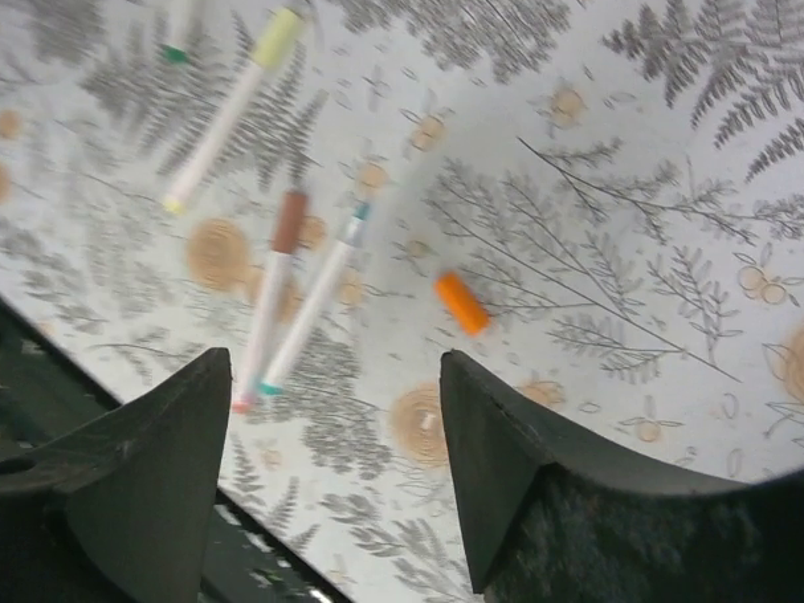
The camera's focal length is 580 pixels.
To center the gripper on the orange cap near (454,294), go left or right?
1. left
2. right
2

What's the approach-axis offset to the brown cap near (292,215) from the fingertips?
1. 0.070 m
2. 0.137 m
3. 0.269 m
2

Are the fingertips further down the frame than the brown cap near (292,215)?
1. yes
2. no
1

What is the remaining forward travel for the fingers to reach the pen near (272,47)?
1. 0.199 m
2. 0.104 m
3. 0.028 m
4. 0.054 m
1

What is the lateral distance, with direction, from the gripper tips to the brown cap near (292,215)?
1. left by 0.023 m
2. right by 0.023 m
1

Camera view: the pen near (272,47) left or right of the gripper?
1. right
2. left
2

